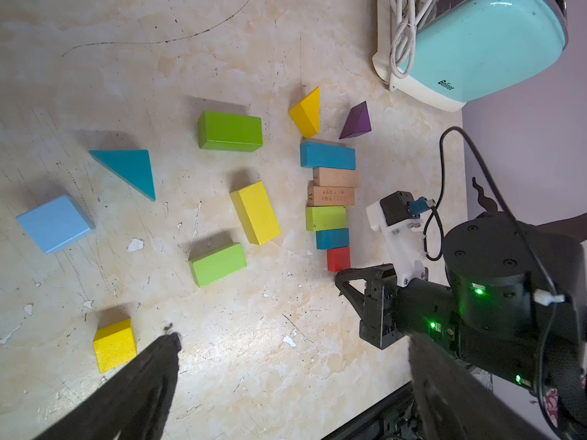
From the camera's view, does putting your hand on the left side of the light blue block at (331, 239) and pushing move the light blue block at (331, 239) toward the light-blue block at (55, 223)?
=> no
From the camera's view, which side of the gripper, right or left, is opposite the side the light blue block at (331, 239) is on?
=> left
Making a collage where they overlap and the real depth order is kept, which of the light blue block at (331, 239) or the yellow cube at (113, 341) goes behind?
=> the light blue block
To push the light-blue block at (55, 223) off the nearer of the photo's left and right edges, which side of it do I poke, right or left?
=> right
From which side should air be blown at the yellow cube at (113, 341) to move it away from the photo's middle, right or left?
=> right
